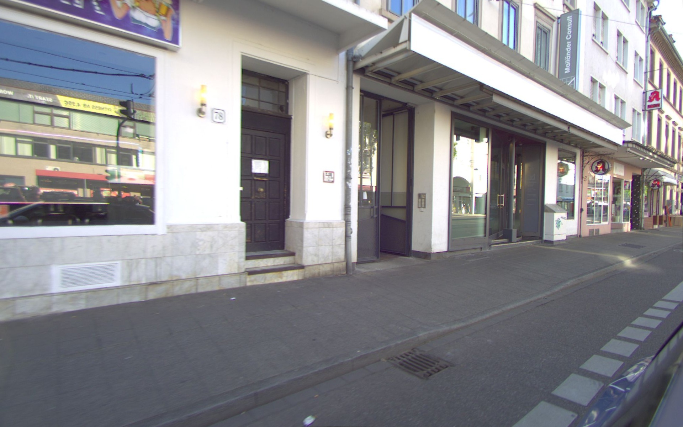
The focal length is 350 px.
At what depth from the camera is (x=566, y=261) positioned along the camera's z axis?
28.7ft

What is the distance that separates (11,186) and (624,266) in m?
12.2

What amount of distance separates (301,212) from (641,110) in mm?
23871

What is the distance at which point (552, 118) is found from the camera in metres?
9.22

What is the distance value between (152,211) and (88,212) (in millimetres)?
1037

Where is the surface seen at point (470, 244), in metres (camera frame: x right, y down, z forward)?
(3.49, 0.89, 9.22)

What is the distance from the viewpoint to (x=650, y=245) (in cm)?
1275

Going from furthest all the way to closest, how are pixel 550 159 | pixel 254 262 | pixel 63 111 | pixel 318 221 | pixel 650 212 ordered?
1. pixel 650 212
2. pixel 550 159
3. pixel 63 111
4. pixel 318 221
5. pixel 254 262

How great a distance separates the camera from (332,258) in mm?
6339

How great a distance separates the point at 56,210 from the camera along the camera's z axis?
176 inches

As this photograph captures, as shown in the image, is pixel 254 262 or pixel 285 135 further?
pixel 285 135

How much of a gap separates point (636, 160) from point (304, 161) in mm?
21088

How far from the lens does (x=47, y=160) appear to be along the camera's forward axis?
391cm

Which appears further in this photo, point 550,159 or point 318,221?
point 550,159

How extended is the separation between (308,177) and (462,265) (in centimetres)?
396

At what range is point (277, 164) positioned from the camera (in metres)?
6.27

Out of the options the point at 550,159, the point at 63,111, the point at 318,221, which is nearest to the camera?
the point at 318,221

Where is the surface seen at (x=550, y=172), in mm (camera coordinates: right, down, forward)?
(7461, -1253, 12347)

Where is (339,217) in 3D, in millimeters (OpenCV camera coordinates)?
(42, 136, 6535)

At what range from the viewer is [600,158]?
45.7ft

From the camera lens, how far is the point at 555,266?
318 inches

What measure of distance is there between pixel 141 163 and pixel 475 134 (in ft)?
33.5

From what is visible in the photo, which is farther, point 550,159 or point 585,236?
point 585,236
